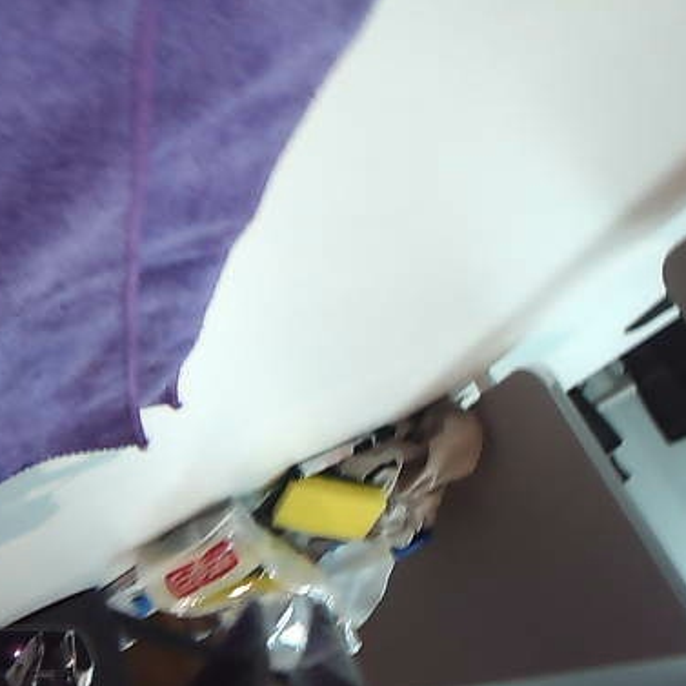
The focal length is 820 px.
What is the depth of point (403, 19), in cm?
21.4
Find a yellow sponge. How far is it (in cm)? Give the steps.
Position in the image: (321, 506)
Endpoints: (280, 498), (377, 517)
Apparent size = √((377 − 280)² + (517 − 498)²) = 99 px
True size ≈ 10.6 cm
Depth = focal length × true size / apparent size = 820 × 10.6 / 99 = 87.8 cm
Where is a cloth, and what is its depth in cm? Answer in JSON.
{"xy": [50, 73], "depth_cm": 15.4}
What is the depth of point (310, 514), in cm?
86.3
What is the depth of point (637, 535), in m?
0.799
